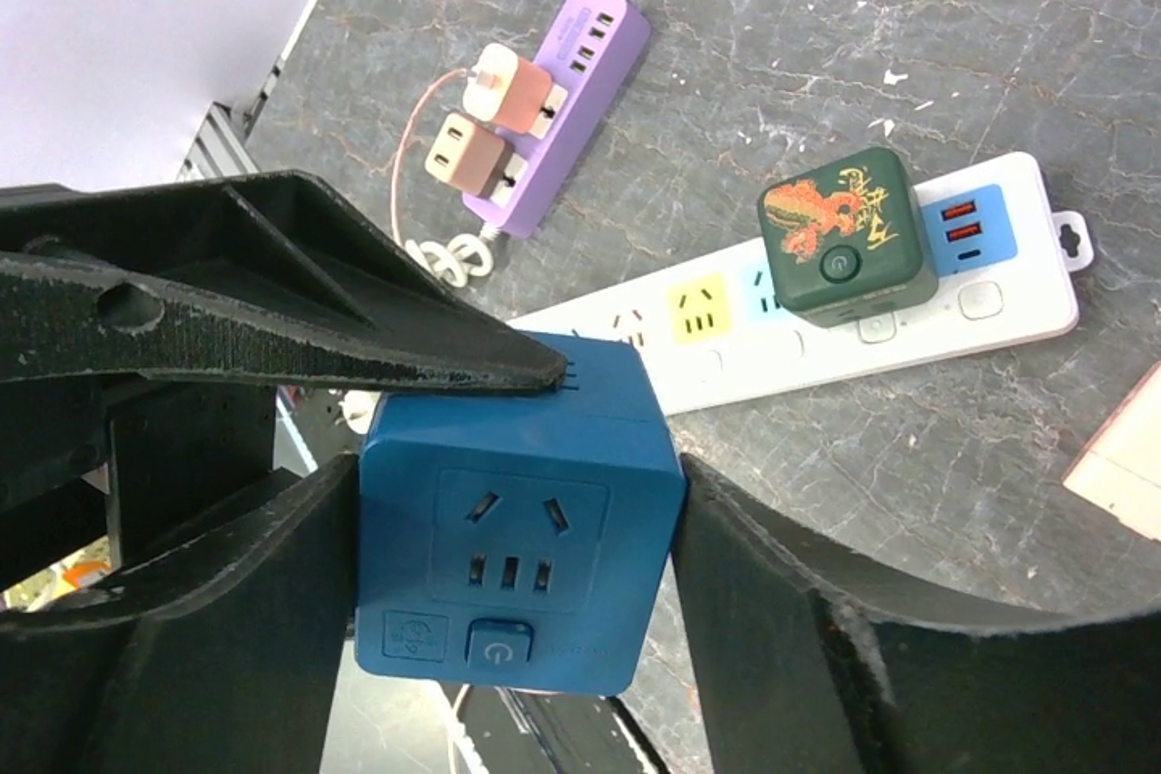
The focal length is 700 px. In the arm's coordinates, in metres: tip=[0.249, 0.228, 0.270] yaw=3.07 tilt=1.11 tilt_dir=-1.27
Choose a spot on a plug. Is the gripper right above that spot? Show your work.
Plug: at (523, 491)
Where the gripper would land: (819, 464)
Offset right in the picture ≈ 0.020 m, after correcting for the viewing angle (in raw pixels, the point is left of the landing spot)
Offset up in the picture ≈ -0.004 m
Picture right, in the arm's axes = (cos(yaw), sin(yaw)) = (cos(3.07), sin(3.07)) = (-0.997, 0.072)
Picture up, in the arm's axes = (-sin(yaw), cos(yaw)) = (-0.072, -0.997)
Move = offset right × picture right + offset up × picture up = 0.020 × (-0.997, 0.072) + (-0.004) × (-0.072, -0.997) = (-0.020, 0.005) m
Goal = tip + move = (0.249, 0.228) + (-0.020, 0.005) = (0.229, 0.233) m
Length of the move = √((-0.020)² + 0.005²) = 0.021 m
Lined up (within 0.02 m)? 0.021 ≥ 0.02, so no
